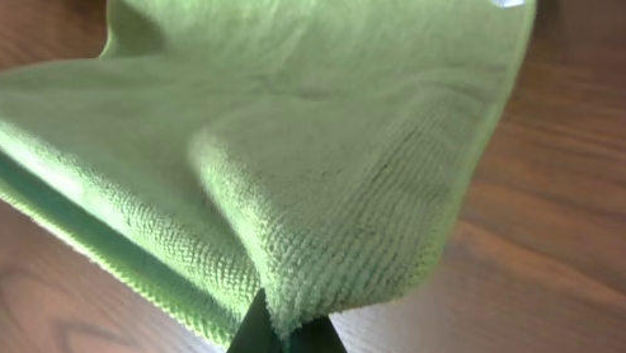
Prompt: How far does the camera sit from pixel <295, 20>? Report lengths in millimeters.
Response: about 282 mm

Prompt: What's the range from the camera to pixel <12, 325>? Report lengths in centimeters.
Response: about 40.7 cm

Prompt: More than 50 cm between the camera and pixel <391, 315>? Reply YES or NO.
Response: NO

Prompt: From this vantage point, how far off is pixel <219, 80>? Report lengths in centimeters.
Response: about 28.1 cm

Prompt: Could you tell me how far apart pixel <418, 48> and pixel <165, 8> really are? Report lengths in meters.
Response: about 0.194 m

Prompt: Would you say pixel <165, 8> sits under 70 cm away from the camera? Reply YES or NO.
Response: YES

